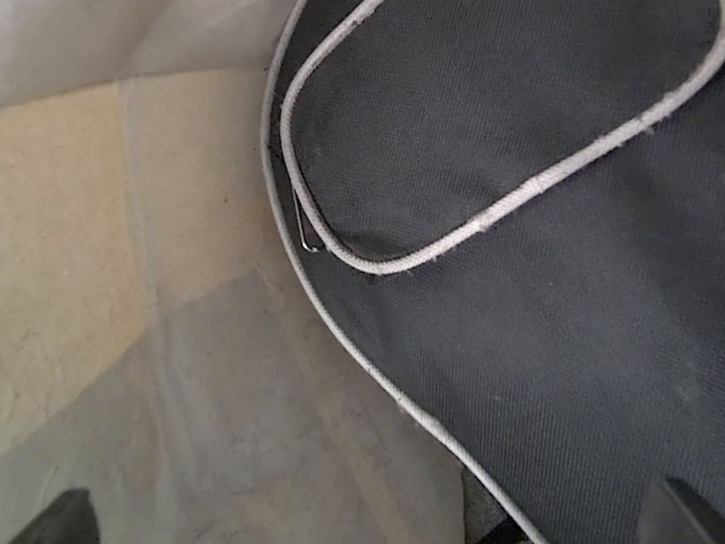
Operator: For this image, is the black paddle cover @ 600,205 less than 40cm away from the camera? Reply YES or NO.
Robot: YES
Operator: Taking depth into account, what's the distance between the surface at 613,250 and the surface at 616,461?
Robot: I get 6.0cm.
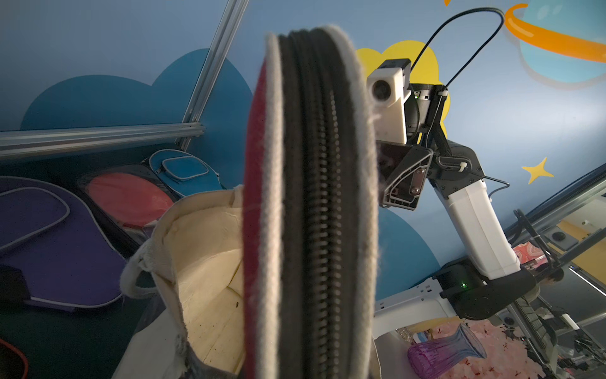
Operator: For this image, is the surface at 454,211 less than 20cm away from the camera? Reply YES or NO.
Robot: NO
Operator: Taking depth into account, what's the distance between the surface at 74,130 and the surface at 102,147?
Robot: I get 5.5cm.
